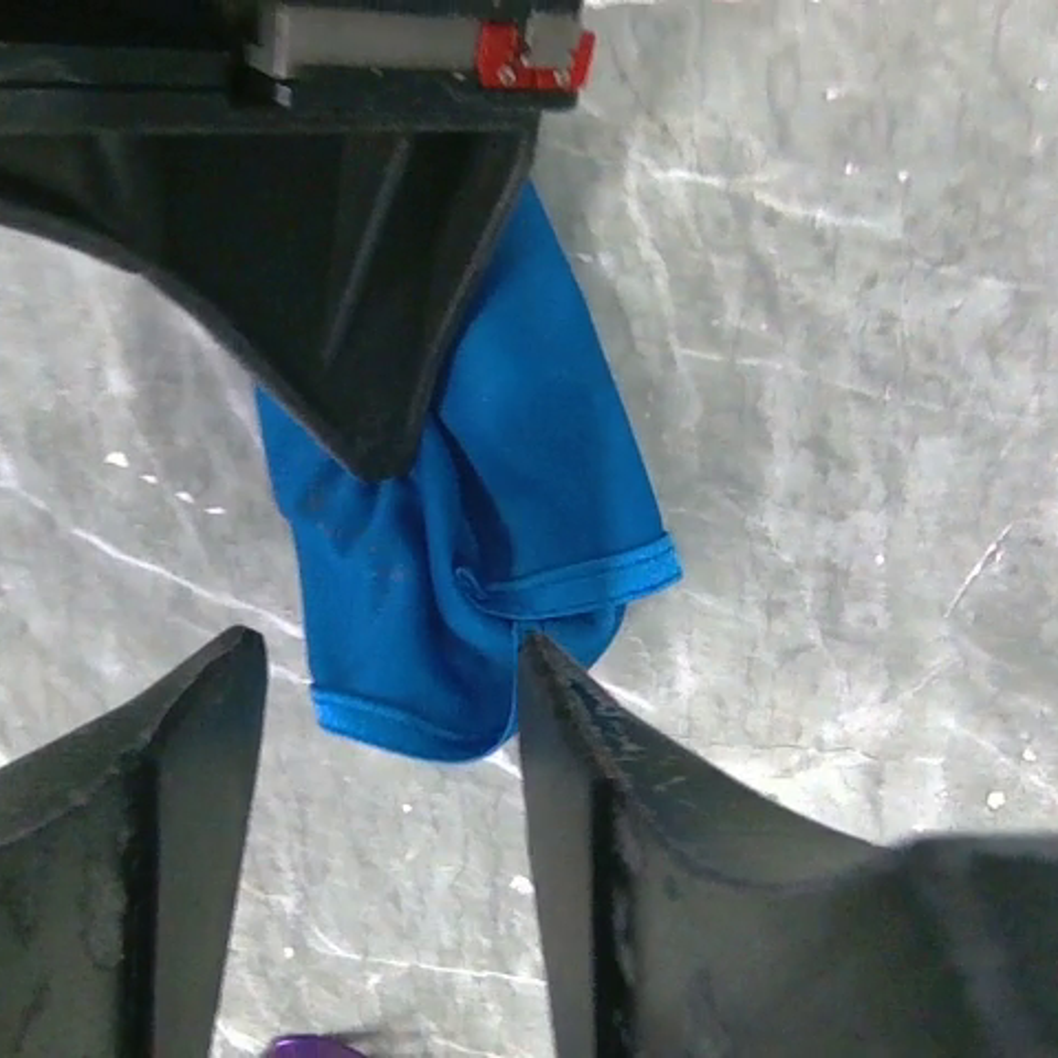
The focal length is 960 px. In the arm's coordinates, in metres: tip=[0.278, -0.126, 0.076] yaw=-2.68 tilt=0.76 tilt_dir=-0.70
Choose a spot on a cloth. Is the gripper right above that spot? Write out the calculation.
Cloth: at (486, 549)
Spot straight below the gripper: (474, 583)
Offset right in the image: about 0.001 m
Offset up in the image: about 0.006 m
Image right, in the arm's axes = (cos(yaw), sin(yaw)) = (cos(-2.68), sin(-2.68)) = (-0.895, -0.445)
Image up, in the arm's axes = (-sin(yaw), cos(yaw)) = (0.445, -0.895)
Move = offset right * image right + offset up * image up = 0.001 * (-0.895, -0.445) + 0.006 * (0.445, -0.895) = (0.002, -0.006) m
Goal = tip + move = (0.278, -0.126) + (0.002, -0.006) = (0.280, -0.132) m
Distance to move = sqrt(0.002^2 + (-0.006)^2) = 0.006 m
Lined up (within 0.02 m)? 0.006 < 0.02, so yes
